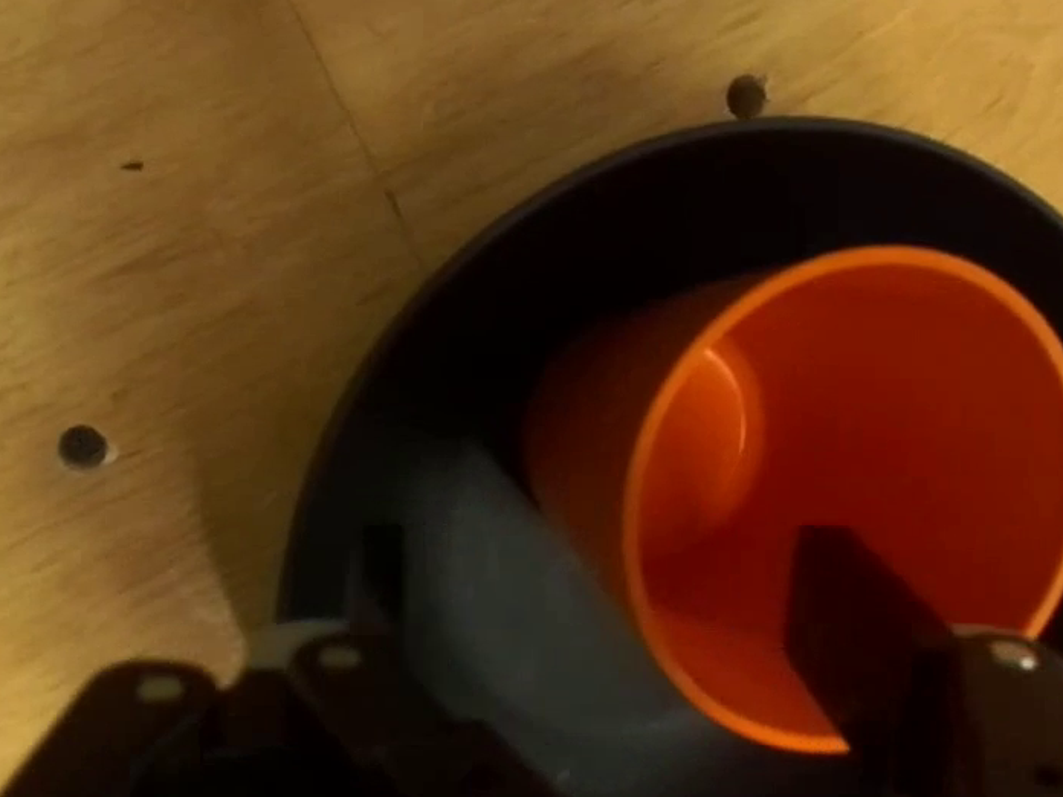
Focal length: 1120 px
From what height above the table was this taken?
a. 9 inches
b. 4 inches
a.
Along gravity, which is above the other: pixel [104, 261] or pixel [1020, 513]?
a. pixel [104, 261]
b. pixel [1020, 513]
b.
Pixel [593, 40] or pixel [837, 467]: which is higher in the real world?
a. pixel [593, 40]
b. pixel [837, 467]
b.
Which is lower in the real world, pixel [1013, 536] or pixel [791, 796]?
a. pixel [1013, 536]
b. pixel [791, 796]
b.
